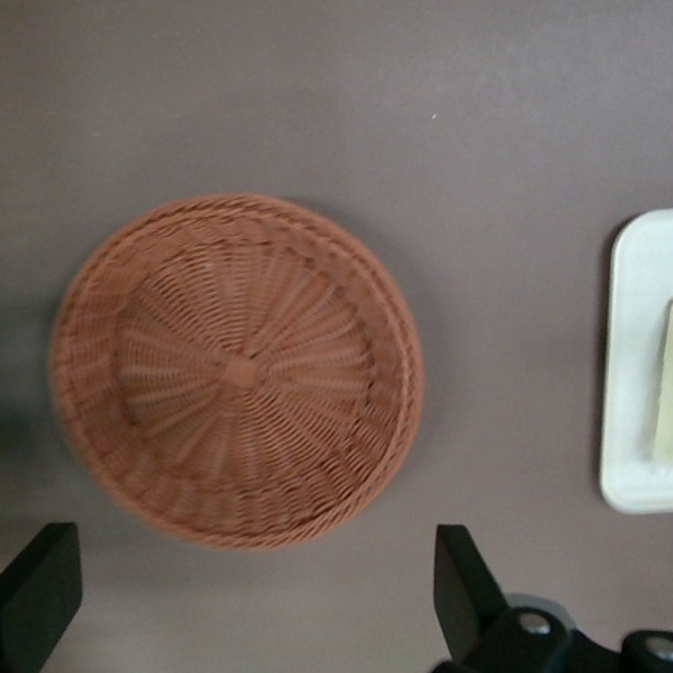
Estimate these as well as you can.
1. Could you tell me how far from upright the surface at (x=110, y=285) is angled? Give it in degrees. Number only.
33
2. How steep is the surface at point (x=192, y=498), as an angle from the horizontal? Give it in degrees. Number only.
49
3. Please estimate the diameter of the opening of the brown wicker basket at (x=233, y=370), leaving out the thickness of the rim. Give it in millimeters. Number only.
274
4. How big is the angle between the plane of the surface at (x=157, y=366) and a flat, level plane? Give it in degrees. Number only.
1
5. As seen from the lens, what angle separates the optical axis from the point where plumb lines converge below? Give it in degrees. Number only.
15
